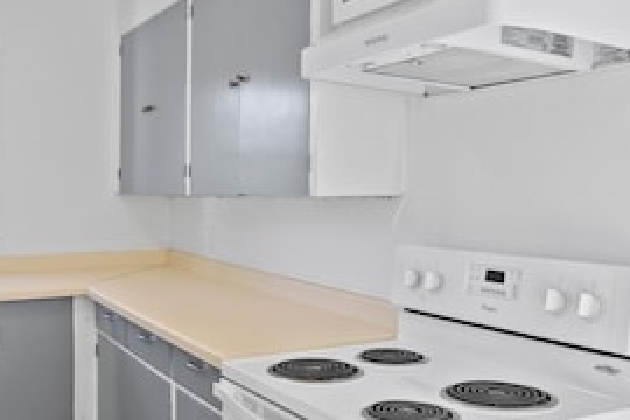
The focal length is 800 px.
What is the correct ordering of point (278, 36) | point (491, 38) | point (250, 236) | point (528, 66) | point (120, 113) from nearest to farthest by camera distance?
point (491, 38) → point (528, 66) → point (278, 36) → point (250, 236) → point (120, 113)

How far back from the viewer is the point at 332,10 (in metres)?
2.21

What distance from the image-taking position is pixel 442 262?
2.12 meters

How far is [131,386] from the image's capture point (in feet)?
9.54

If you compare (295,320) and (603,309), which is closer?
(603,309)

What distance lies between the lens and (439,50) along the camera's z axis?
173cm

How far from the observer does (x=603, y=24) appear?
1608mm

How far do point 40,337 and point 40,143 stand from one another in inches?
42.4

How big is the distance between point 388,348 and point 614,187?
2.24ft

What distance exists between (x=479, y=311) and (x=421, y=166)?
21.4 inches

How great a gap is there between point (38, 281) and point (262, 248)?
3.60ft

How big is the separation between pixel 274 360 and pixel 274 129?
2.58ft

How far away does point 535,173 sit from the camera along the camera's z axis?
2.00m

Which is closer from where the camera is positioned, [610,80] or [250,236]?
[610,80]

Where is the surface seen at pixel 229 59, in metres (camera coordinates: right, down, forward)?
(-0.30, -0.51, 2.76)

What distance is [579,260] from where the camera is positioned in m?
1.88

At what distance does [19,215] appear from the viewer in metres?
3.83

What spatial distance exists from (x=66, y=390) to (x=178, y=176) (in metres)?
1.07

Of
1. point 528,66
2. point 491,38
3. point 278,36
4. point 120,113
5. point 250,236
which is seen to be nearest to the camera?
point 491,38

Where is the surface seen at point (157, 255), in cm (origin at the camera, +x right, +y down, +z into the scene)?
(-85, 25, 421)

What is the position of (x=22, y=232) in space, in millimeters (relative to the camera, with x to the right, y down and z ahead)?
(-1454, 109, 3833)

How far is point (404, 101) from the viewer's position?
2450 mm

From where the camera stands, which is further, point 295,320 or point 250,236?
point 250,236
